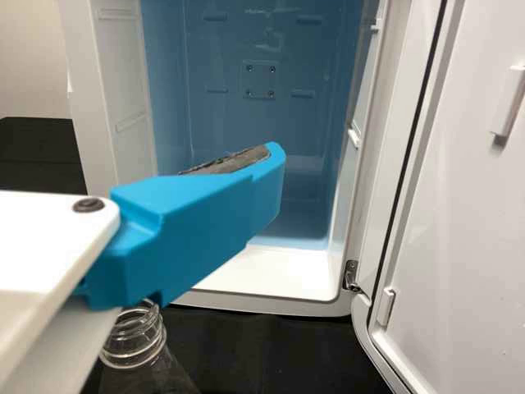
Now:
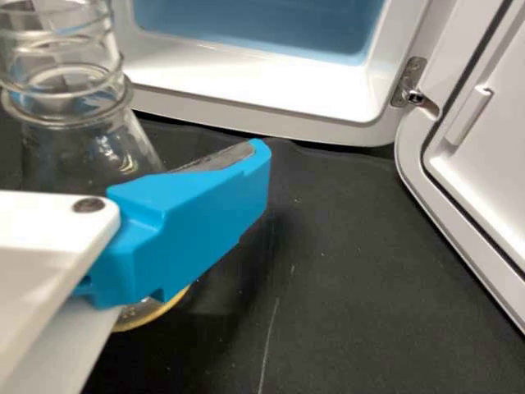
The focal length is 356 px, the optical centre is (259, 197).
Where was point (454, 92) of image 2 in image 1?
[374, 289]
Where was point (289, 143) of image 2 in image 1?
[278, 318]
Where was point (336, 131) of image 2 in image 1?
[310, 307]
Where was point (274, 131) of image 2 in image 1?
[265, 310]
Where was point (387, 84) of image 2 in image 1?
[338, 275]
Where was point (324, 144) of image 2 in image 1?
[304, 316]
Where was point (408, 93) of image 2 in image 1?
[350, 285]
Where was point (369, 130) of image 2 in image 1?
[332, 306]
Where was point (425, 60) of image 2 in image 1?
[356, 261]
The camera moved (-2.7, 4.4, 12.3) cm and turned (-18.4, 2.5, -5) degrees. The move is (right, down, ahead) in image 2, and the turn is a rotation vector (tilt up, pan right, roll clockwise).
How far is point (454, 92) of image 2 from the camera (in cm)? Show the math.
Match in image 1: (374, 289)
Lens distortion: small
With the camera's turn undone = (374, 289) rotated by (18.4, -2.5, 5) degrees = (350, 181)
Parallax in x = 350 - 454 = -104 px
Pixels from centre = 350 - 259 = 91 px
Depth = (focal length * move right - pixels from centre * move ahead) / parallax = (356 * (-2.7) - 91 * 12.3) / (-104) = (-961.2 - 1119.3) / (-104) = -2080.5 / (-104) = 20.0 cm
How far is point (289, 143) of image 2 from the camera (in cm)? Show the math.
Match in image 1: (278, 318)
Lens distortion: small
With the camera's turn undone = (278, 318) rotated by (18.4, -2.5, 5) degrees = (257, 200)
Parallax in y = 200 - 143 = 57 px
Pixels from centre = 200 - 197 = 3 px
Depth = (focal length * move down - pixels from centre * move ahead) / parallax = (356 * 4.4 - 3 * 12.3) / 57 = (1566.4 - 36.9) / 57 = 1529.5 / 57 = 26.8 cm
